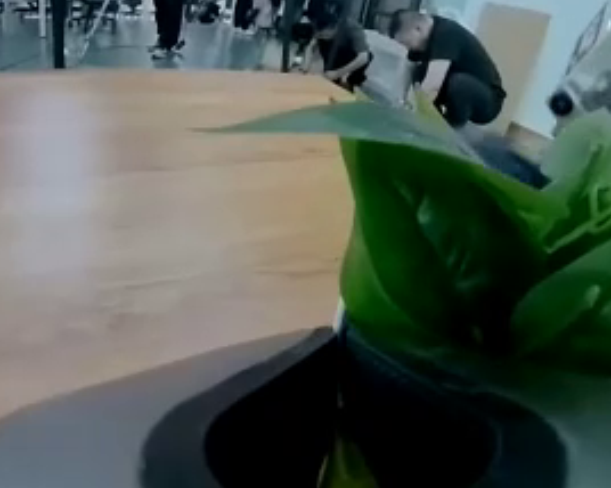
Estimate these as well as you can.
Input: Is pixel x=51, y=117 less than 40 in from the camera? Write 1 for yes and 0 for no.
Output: 1
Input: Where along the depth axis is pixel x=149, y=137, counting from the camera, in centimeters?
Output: 40.0
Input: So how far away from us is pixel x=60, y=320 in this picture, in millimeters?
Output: 196
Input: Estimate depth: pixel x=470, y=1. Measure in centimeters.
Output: 228.5
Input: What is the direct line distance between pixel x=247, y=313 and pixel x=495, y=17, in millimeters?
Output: 3115
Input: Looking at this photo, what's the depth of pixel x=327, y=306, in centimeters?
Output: 23.9
